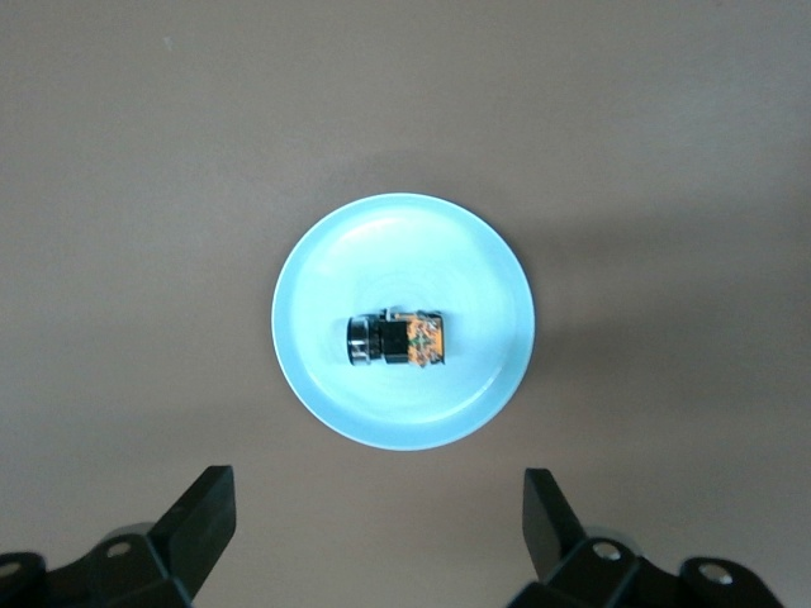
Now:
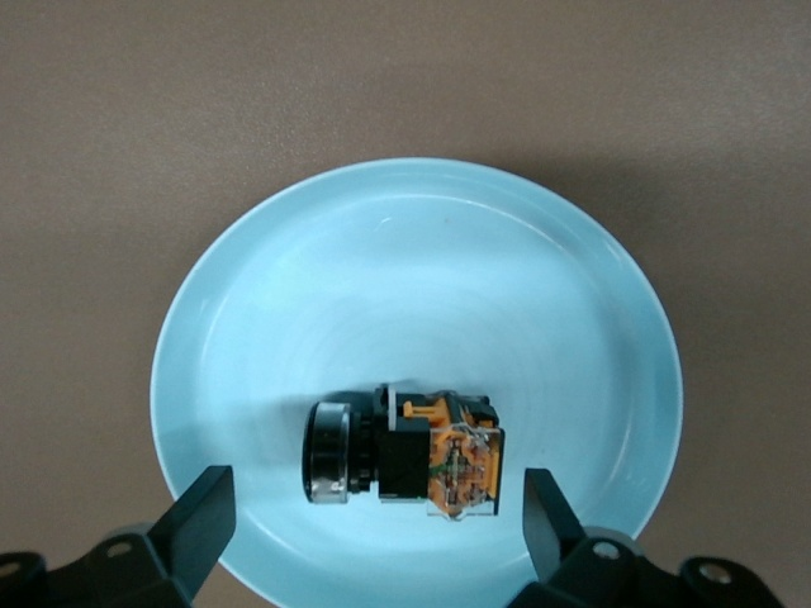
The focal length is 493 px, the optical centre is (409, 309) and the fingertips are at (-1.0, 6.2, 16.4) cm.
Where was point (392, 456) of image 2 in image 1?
[389, 334]
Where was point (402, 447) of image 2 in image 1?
[393, 329]
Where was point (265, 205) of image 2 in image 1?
[322, 222]
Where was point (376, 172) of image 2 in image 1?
[375, 201]
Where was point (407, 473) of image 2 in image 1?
[397, 342]
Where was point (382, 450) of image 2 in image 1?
[384, 331]
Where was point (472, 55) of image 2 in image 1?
[414, 144]
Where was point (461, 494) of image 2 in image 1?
[425, 354]
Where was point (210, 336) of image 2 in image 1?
[298, 289]
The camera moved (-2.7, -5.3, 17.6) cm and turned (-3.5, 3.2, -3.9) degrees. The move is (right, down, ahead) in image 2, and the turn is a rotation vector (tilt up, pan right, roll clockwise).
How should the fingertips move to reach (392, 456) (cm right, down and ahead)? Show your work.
Same point in image 1: (389, 334)
Lens distortion: small
Corrected for the turn = (389, 334) rotated by (3.5, -3.2, 3.9) degrees = (361, 302)
Parallax in y = 302 - 456 = -154 px
Pixels from centre = 302 - 309 = -7 px
Depth = (focal length * move down - pixels from centre * move ahead) / parallax = (493 * (-5.3) - (-7) * 17.6) / (-154) = (-2612.9 - (-123.2)) / (-154) = -2489.7 / (-154) = 16.2 cm
Right of the camera = (x - centre x) * depth / focal length = (392 - 409) * 16.2 / 493 = -0.6 cm
Down from the camera = (y - centre y) * depth / focal length = (456 - 309) * 16.2 / 493 = 4.8 cm
From the fingertips = (right, down, depth) - fingertips = (-0.6, 4.8, 16.2) - (-1.0, 6.2, 16.4) = (0.4, -1.4, -0.2) cm
Between the fingers? maybe
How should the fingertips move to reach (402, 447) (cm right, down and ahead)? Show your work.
Same point in image 1: (393, 329)
Lens distortion: small
Corrected for the turn = (393, 329) rotated by (3.5, -3.2, 3.9) degrees = (365, 297)
Parallax in y = 297 - 447 = -150 px
Pixels from centre = 297 - 309 = -12 px
Depth = (focal length * move down - pixels from centre * move ahead) / parallax = (493 * (-5.3) - (-12) * 17.6) / (-150) = (-2612.9 - (-211.2)) / (-150) = -2401.7 / (-150) = 16.0 cm
Right of the camera = (x - centre x) * depth / focal length = (402 - 409) * 16.0 / 493 = -0.2 cm
Down from the camera = (y - centre y) * depth / focal length = (447 - 309) * 16.0 / 493 = 4.5 cm
From the fingertips = (right, down, depth) - fingertips = (-0.2, 4.5, 16.0) - (-1.0, 6.2, 16.4) = (0.8, -1.7, -0.4) cm
Between the fingers? maybe
